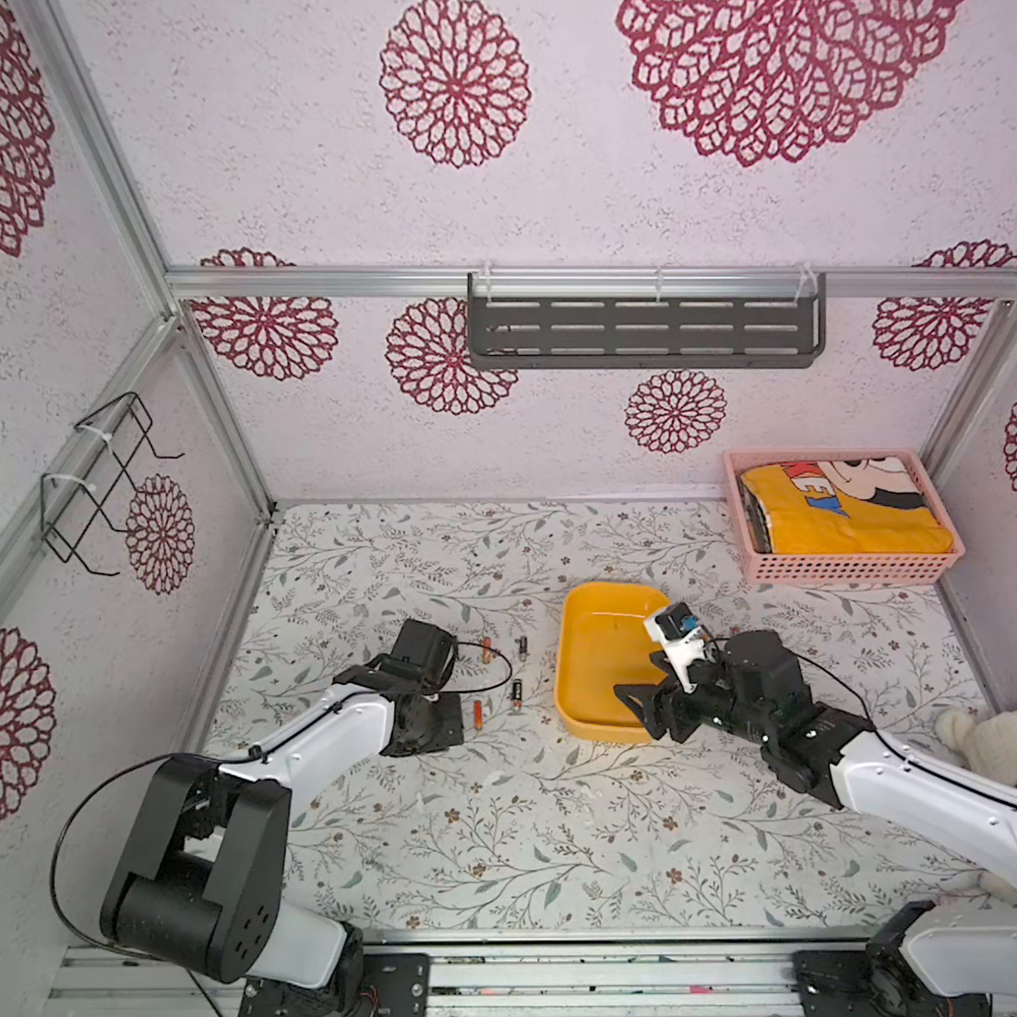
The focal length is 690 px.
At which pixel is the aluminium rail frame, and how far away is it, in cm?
(378, 998), 74.8 cm
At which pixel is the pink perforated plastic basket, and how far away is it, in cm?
(805, 517), 108.7 cm
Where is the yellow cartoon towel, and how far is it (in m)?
(847, 506), 1.135 m
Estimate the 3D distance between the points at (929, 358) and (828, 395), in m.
0.157
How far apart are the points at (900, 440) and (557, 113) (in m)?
0.778
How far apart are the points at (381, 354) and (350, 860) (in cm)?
72.3
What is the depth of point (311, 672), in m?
1.023
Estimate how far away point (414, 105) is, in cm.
80.3
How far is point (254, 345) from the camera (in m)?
1.042
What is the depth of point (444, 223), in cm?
90.5
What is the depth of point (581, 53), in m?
0.765
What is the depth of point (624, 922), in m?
0.806
